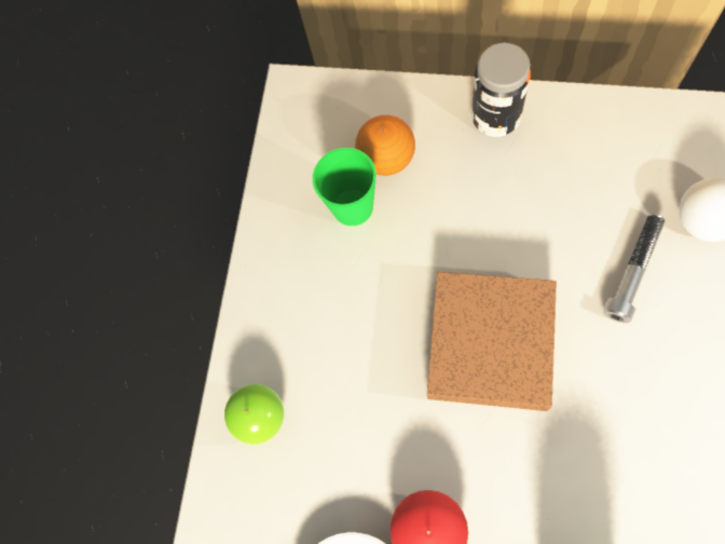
| spatial distance the ball at (714, 209) to the box at (493, 341) (centimetres) | 26.7 |
| line length the cup at (346, 185) to the bolt at (634, 272) (centimetres) | 33.9 |
| depth reading for the ball at (714, 209) (centimetres) | 76.5 |
| point (488, 282) / point (377, 150) distance (centimetres) | 19.5 |
